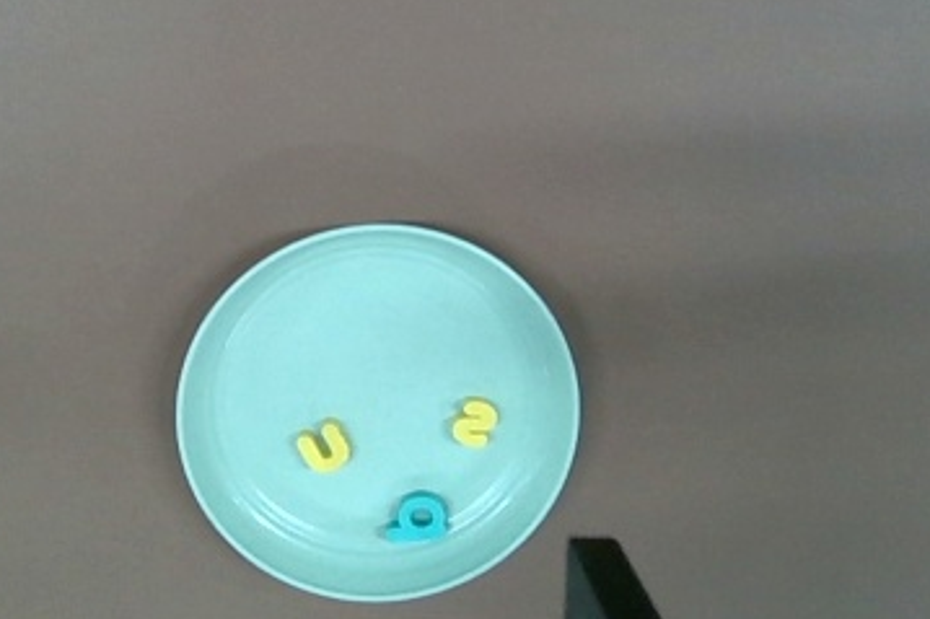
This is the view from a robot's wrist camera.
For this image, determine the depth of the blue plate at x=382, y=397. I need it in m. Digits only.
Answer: 0.509
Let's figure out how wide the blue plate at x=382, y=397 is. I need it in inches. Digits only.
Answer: 7.8
